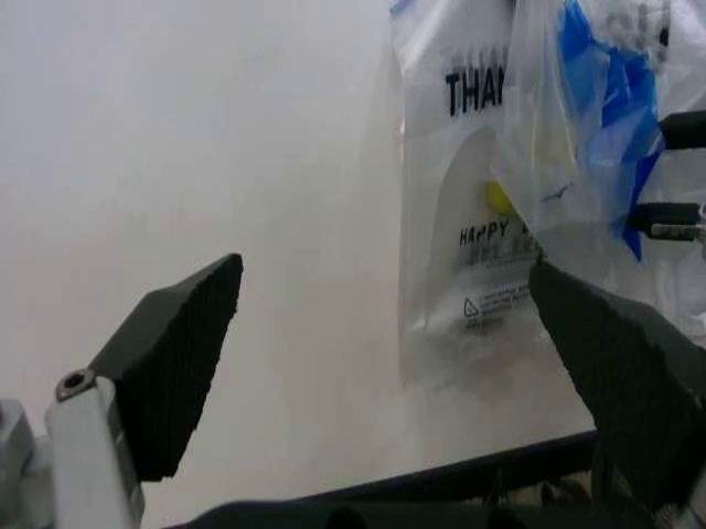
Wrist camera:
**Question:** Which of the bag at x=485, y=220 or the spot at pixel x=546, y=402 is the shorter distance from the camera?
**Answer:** The bag at x=485, y=220.

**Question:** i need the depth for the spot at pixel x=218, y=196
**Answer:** 415 mm.

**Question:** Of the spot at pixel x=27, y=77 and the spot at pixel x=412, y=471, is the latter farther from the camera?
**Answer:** Yep.

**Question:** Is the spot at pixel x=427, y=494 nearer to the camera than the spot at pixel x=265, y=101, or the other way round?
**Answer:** The spot at pixel x=265, y=101.

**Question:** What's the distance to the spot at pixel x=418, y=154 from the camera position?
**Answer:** 344 mm.

